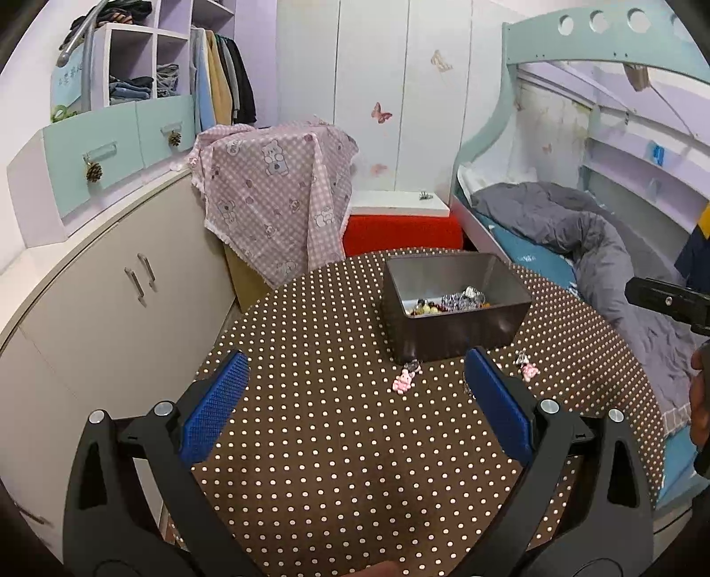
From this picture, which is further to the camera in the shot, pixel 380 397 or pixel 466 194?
pixel 466 194

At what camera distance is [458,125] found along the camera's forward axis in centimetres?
141.9

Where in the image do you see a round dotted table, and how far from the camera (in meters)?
[337, 465], 0.172 meters

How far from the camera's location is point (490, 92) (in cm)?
127.3

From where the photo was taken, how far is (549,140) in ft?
4.589

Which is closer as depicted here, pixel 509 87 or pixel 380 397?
pixel 380 397

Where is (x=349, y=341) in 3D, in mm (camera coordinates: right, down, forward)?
(-7, 69, 281)

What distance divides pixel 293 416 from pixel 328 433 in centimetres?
3.4

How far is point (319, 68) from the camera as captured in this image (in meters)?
1.213

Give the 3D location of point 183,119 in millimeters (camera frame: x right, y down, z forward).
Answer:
(-666, -600, 775)

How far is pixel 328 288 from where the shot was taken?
35.2cm

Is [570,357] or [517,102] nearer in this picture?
[570,357]

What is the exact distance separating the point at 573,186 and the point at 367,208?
5.493 ft

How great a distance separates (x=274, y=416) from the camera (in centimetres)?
20.5

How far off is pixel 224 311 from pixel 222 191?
535mm

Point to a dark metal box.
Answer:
[452, 306]

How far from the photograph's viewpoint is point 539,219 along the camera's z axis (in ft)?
3.506

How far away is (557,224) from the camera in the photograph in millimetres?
982

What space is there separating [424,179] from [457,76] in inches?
28.33
